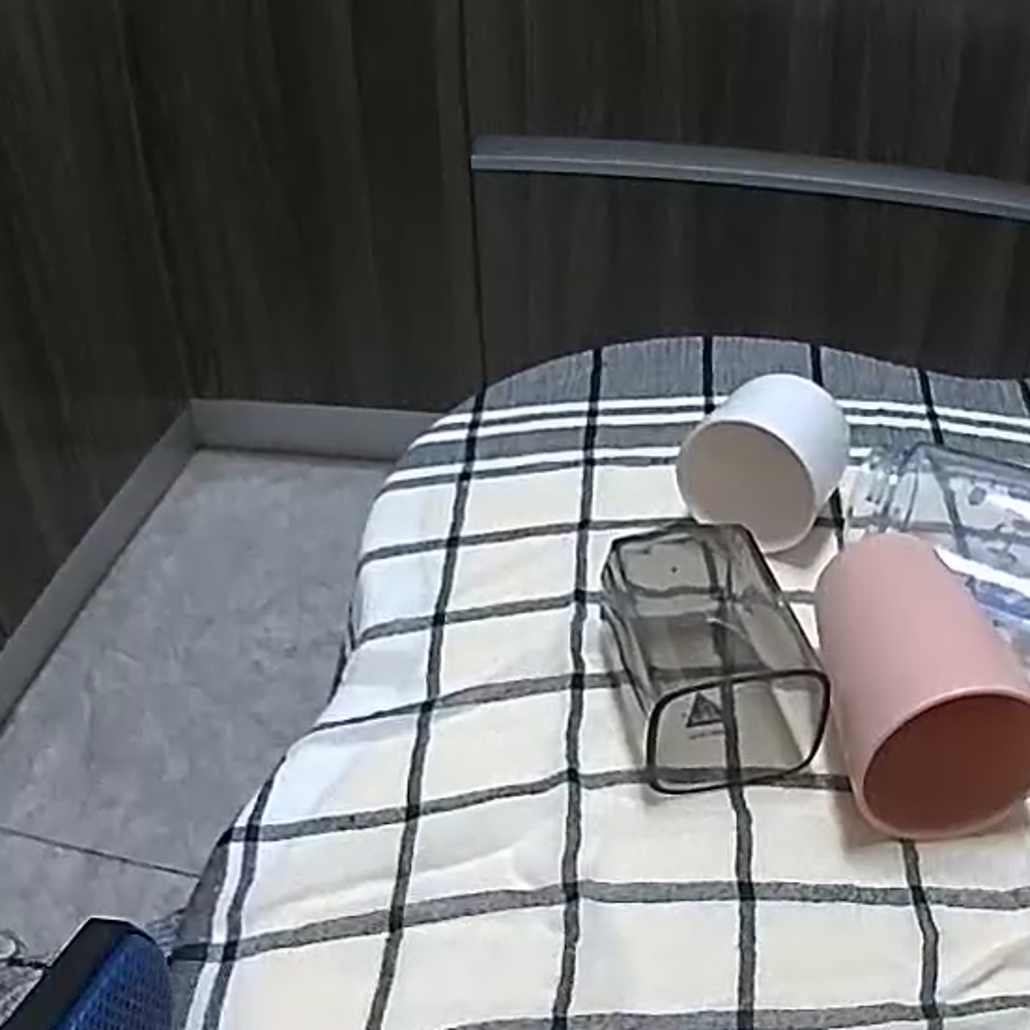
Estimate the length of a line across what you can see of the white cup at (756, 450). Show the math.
Actual span ≈ 6.8 cm
Opposite edges: (698, 423), (838, 489)
Span in pixels = sqrt((838 - 698)^2 + (489 - 423)^2) = 155 px
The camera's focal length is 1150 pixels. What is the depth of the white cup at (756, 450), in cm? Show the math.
Distance from the camera = focal length * actual span / span in pixels = 1150 * 6.8 / 155 = 50.5 cm
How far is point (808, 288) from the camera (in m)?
1.138
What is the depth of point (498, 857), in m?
0.395
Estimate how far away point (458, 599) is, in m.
0.498
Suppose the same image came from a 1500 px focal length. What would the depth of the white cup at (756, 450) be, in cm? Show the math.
Distance from the camera = focal length * actual span / span in pixels = 1500 * 6.8 / 155 = 65.8 cm
